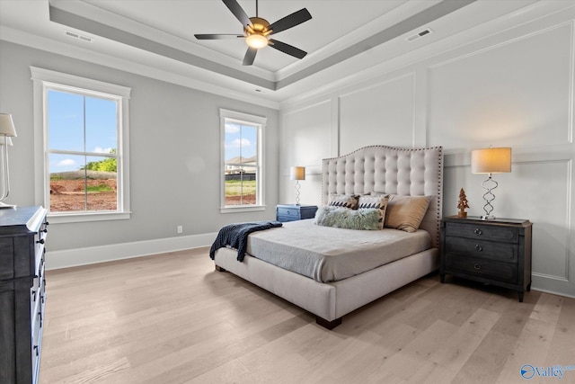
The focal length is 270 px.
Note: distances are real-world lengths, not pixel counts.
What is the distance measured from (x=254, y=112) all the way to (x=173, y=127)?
1688mm

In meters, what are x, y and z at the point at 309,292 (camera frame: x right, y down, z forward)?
(0.17, 0.79, 2.15)

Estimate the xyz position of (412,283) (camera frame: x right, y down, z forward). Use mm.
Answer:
(1392, 1018, 3037)

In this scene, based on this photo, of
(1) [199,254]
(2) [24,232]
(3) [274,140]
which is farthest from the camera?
(3) [274,140]

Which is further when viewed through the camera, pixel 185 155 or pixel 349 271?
pixel 185 155

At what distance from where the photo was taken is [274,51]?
4184mm

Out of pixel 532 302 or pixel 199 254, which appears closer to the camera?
pixel 532 302

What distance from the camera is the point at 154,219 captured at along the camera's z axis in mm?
4297

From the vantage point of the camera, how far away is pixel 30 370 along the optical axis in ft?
3.90

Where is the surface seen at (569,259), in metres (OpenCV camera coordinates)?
(2.71, 0.65, 2.63)

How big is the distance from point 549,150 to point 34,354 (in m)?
4.24

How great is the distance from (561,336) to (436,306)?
2.60ft

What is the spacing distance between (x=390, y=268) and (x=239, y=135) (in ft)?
12.8

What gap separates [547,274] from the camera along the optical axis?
2.75 metres

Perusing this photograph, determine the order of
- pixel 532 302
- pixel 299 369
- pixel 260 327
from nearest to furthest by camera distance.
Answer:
pixel 299 369 < pixel 260 327 < pixel 532 302

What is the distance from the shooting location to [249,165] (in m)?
5.56

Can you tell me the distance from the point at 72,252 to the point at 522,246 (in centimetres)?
509

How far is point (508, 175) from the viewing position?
2.98 meters

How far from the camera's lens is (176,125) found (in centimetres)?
448

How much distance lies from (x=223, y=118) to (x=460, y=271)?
14.0 feet

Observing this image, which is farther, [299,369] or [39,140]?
[39,140]

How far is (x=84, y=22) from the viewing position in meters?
3.15

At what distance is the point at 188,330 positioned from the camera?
2.04 m
